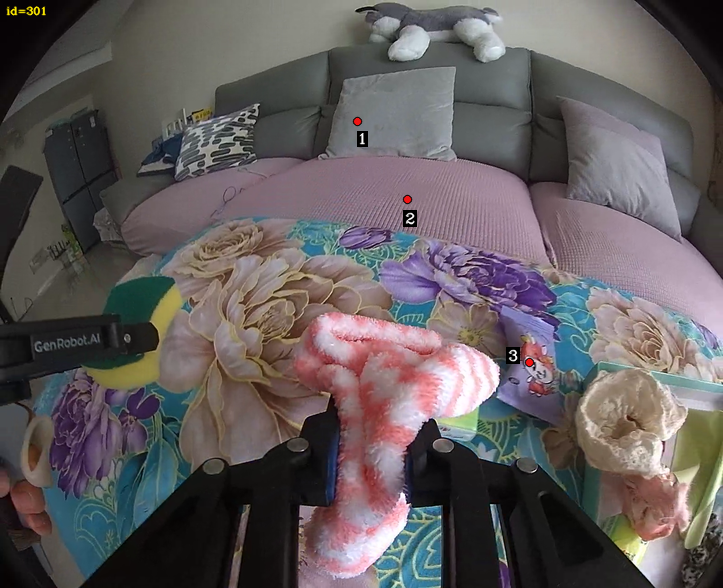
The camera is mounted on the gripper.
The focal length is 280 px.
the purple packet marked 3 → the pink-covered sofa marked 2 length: 37.7 centimeters
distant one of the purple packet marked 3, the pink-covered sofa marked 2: The pink-covered sofa
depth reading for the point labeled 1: 67.5 centimeters
